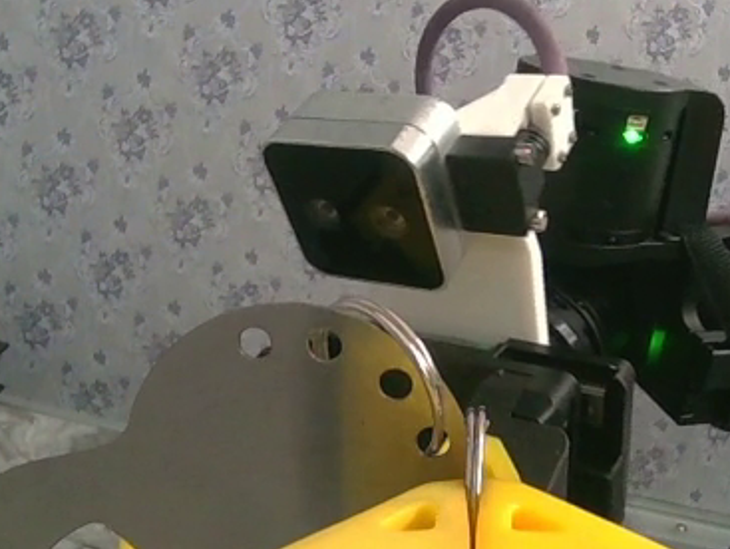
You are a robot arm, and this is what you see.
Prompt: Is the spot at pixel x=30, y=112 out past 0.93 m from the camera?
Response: no

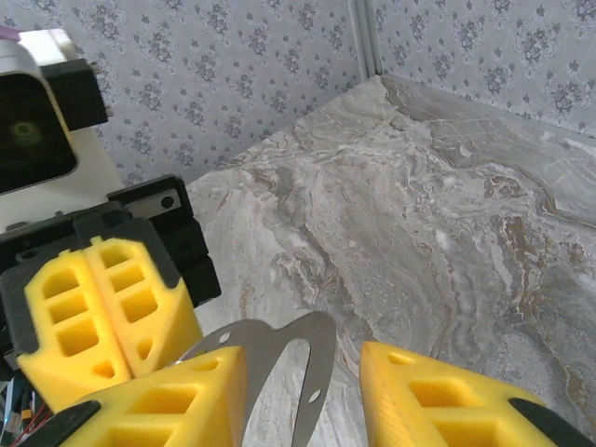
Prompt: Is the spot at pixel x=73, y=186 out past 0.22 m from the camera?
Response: no

